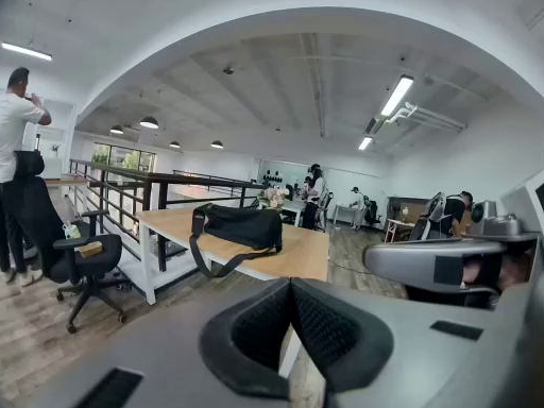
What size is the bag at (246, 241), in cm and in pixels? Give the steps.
Real size ~ 43.4 cm
Edges: (189, 241), (281, 241)
Apparent size = 281 - 189 = 92 px
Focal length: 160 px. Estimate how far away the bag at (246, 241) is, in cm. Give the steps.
Distance = focal length * real size / apparent size = 160 * 43.4 / 92 = 75.5 cm
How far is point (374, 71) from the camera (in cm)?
225.7
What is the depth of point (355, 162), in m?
5.864
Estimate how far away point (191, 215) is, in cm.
108.1
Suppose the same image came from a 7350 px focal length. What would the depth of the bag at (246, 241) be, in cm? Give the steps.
Distance = focal length * real size / apparent size = 7350 * 43.4 / 92 = 3467.3 cm
